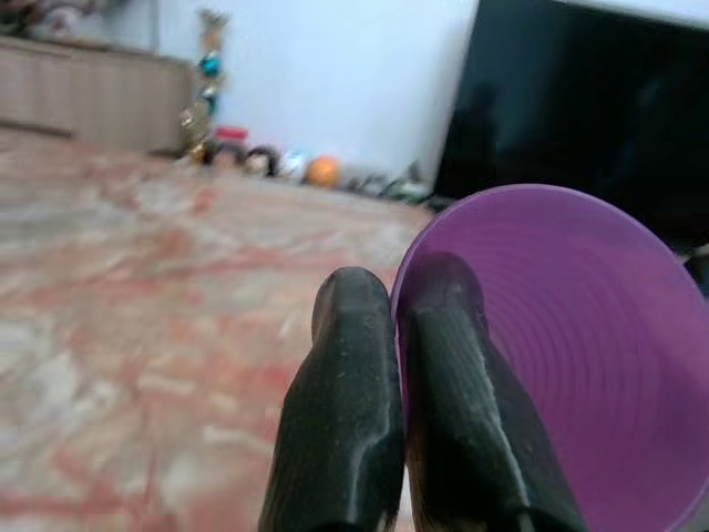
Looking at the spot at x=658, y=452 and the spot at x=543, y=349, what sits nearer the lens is the spot at x=658, y=452.
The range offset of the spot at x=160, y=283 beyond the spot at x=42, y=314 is 7.6 centimetres.
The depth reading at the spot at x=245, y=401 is 28.2 centimetres.
